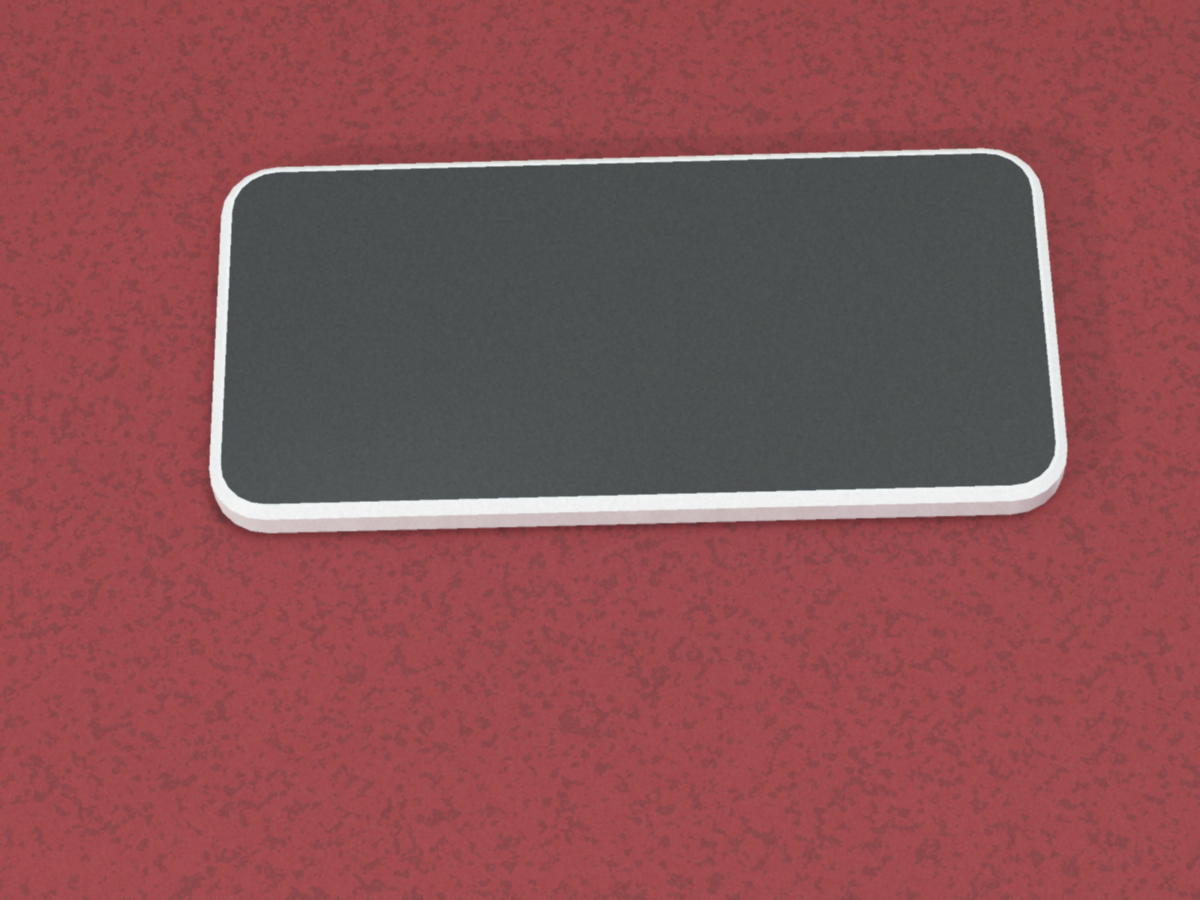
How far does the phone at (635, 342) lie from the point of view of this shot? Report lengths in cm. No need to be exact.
53cm
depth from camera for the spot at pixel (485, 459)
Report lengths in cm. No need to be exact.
52cm
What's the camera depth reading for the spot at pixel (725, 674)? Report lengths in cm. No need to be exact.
51cm
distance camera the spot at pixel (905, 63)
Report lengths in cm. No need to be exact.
56cm
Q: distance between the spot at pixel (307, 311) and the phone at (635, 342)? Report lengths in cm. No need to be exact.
6cm
